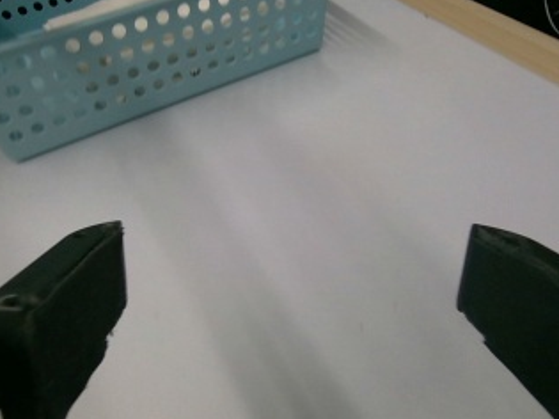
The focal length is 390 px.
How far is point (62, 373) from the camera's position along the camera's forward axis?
0.063m

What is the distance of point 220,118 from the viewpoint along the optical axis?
292mm

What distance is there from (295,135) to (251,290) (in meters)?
0.124

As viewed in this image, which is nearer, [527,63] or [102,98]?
[102,98]

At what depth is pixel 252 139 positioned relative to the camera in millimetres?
277

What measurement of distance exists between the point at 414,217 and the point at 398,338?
0.076 metres

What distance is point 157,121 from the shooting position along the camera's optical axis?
29.1 centimetres

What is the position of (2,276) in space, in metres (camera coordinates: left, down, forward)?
(0.161, 0.039, 0.212)

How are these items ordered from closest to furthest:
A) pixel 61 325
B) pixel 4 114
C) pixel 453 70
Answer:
pixel 61 325 < pixel 4 114 < pixel 453 70

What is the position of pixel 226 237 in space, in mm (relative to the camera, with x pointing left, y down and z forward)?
(32, 16, 227)

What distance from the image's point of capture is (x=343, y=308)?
0.199 metres

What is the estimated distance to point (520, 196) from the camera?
24.2cm

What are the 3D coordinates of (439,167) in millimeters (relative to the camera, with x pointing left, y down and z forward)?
(-103, -27, 257)

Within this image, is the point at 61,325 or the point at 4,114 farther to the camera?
the point at 4,114

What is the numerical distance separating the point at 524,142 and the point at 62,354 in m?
0.297

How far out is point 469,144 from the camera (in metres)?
0.271

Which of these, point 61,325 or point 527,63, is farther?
point 527,63

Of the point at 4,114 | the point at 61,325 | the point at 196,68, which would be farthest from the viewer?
the point at 196,68

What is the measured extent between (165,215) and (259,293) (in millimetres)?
81

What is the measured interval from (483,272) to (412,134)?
21.6cm

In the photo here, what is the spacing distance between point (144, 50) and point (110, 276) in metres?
0.221

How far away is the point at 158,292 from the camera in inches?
8.09

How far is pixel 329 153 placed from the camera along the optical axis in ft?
0.877
